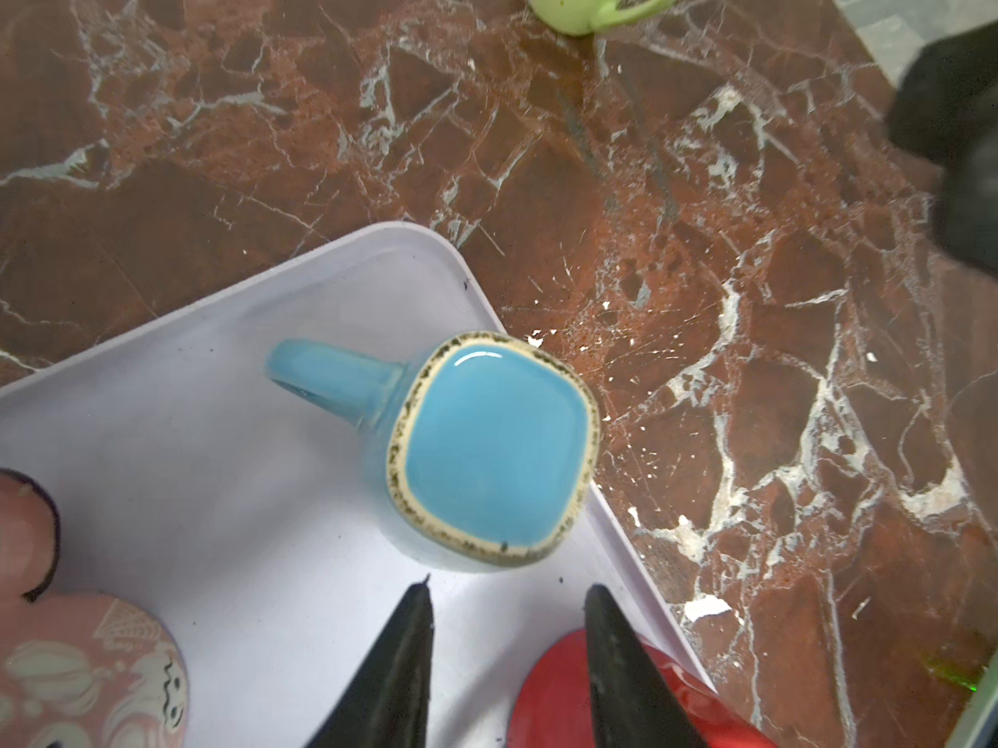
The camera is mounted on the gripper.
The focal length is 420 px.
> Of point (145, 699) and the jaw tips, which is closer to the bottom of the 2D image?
Point (145, 699).
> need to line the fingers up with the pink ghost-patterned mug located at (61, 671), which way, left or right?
Left.
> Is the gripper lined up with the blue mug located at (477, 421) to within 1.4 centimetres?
No.
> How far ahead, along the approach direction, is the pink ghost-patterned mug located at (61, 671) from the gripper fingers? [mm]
10 millimetres.
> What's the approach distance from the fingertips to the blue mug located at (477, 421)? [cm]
2.7 centimetres.
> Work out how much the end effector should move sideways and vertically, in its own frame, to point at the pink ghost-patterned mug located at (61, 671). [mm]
Left 125 millimetres, then down 34 millimetres.
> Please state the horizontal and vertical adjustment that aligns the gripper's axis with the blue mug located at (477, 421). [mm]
Left 8 millimetres, then up 30 millimetres.
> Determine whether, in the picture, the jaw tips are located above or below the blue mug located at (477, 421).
Below.
